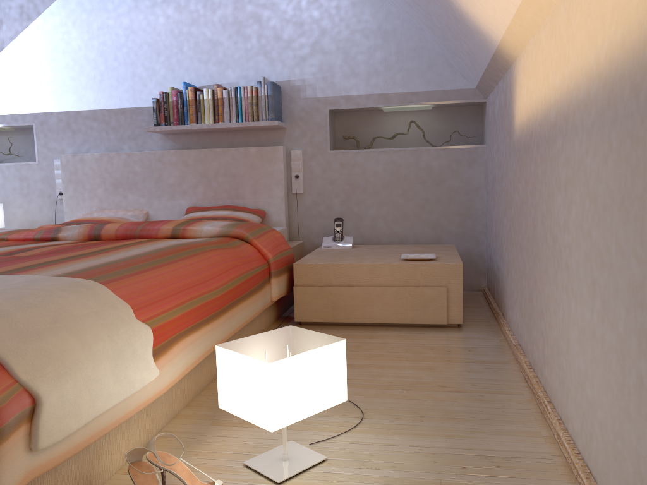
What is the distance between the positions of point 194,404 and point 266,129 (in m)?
2.31

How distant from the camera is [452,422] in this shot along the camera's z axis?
1725 millimetres

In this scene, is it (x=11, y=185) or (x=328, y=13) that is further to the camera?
(x=11, y=185)

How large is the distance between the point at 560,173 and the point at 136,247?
1634mm

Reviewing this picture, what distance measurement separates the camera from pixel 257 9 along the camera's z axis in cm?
374

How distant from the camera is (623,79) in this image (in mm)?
1083

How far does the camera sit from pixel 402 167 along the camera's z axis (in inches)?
145

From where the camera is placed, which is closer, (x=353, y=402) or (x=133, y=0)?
(x=353, y=402)

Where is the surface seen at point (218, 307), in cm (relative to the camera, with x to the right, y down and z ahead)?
(-38, 23, 203)

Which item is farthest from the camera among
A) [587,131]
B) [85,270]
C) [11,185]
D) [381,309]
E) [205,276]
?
[11,185]

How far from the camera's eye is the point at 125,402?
4.59 feet

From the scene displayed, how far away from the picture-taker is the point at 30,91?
4104mm

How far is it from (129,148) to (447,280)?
98.6 inches

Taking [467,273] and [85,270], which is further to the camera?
[467,273]

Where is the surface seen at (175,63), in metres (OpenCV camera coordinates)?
(-1.02, -1.24, 3.88)

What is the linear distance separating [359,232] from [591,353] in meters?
2.52

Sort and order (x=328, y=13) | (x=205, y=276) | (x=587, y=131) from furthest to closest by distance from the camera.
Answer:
(x=328, y=13)
(x=205, y=276)
(x=587, y=131)

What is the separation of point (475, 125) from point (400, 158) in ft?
2.03

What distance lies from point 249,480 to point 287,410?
0.76ft

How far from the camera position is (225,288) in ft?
6.96

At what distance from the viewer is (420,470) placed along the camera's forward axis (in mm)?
1445

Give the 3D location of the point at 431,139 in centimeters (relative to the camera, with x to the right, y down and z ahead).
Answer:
(75, -72, 392)

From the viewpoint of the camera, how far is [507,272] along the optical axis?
2.69m
